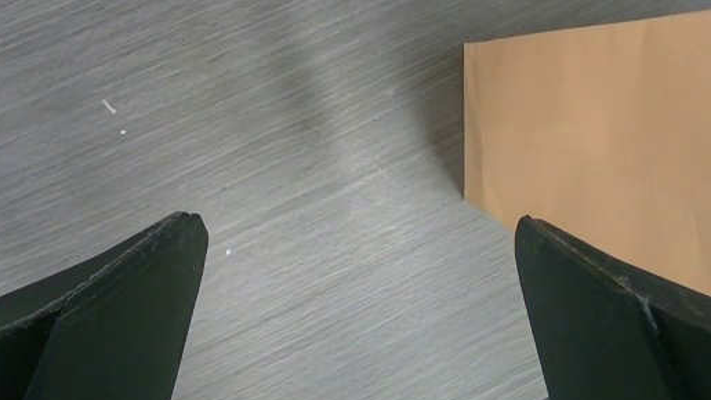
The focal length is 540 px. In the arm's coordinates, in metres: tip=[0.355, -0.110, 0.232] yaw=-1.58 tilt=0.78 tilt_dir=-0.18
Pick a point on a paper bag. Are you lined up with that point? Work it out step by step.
Paper bag: at (653, 137)
Spot straight below the gripper: (307, 147)
Error right in the picture ~ 0.107 m
Error up in the picture ~ 0.021 m
Picture right, in the arm's axes = (cos(yaw), sin(yaw)) = (cos(-1.58), sin(-1.58)) = (-0.009, -1.000)
Picture up, in the arm's axes = (-sin(yaw), cos(yaw)) = (1.000, -0.009)
Move = error right * picture right + error up * picture up = 0.107 * (-0.009, -1.000) + 0.021 * (1.000, -0.009) = (0.020, -0.107) m
Target = tip + move = (0.355, -0.110) + (0.020, -0.107) = (0.375, -0.217) m
Distance to move = sqrt(0.020**2 + (-0.107)**2) = 0.109 m
Lined up (within 0.02 m)? 0.109 >= 0.02, so no
